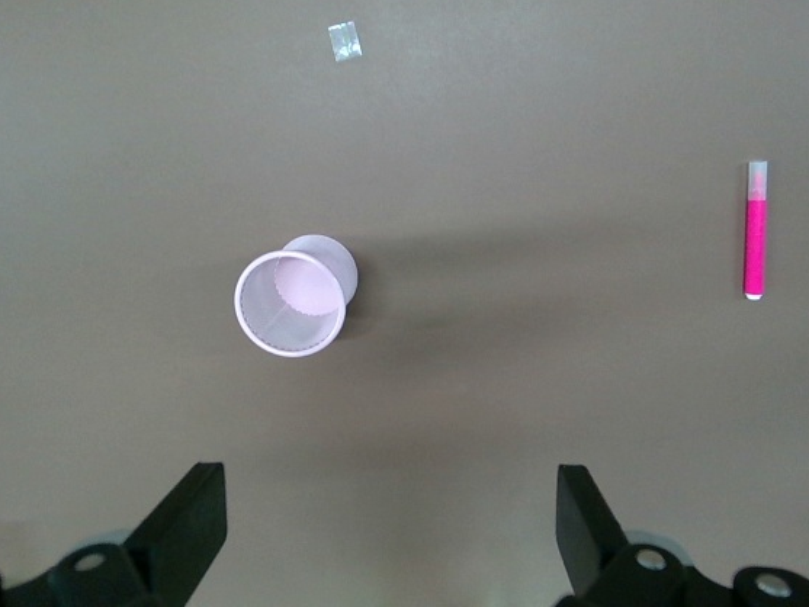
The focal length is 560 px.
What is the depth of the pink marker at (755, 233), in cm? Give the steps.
Actual span ≈ 13.0 cm
Edges: (753, 299), (758, 162)
Apparent span = √((758 - 753)² + (299 - 162)²) = 137 px
Distance = focal length · actual span / apparent span = 560 · 13.0 / 137 = 53.1 cm
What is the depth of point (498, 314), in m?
0.553
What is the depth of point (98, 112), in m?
0.517
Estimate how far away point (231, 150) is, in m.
0.523
